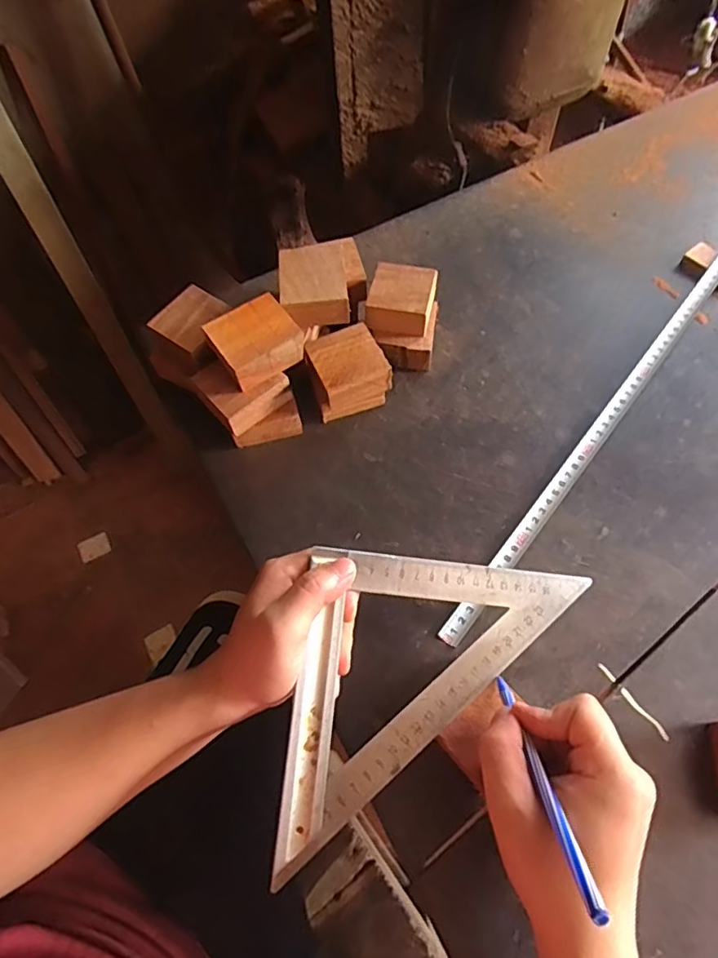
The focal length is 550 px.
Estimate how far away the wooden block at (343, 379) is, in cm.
46.5
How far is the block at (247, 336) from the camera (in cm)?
43.2
